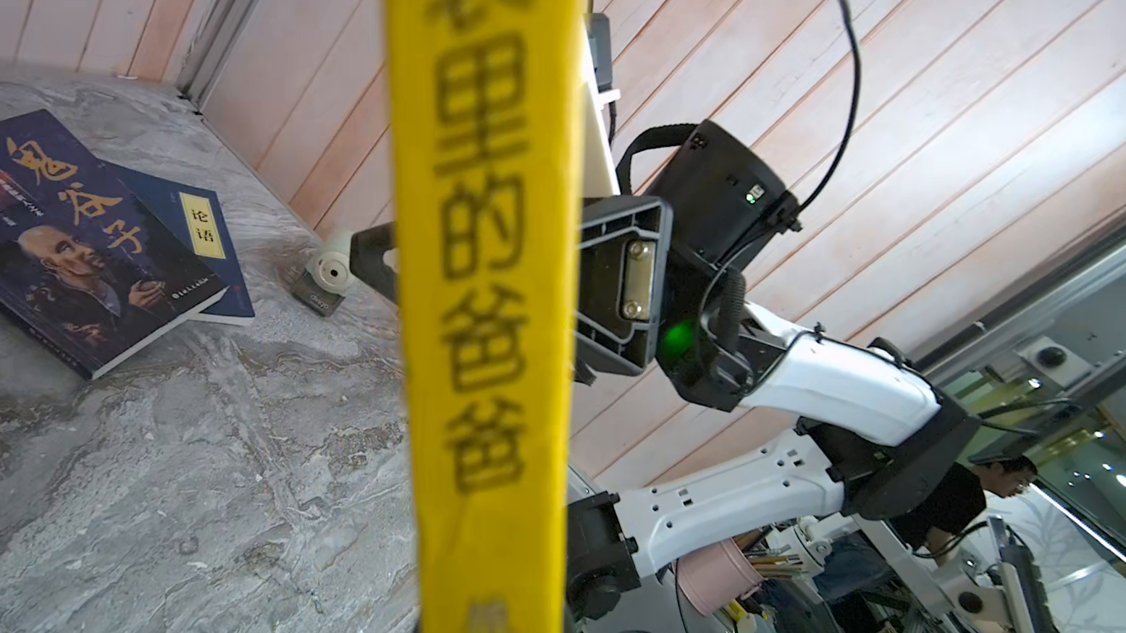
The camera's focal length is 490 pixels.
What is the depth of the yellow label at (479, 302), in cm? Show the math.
Actual size ~ 1.7 cm
Edge pixels: (400, 302), (575, 302)
Apparent size = 575 - 400 = 175 px
Depth = focal length * actual size / apparent size = 490 * 1.7 / 175 = 4.8 cm
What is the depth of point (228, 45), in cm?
69.0
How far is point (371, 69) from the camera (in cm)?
68.5
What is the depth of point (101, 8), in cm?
55.3
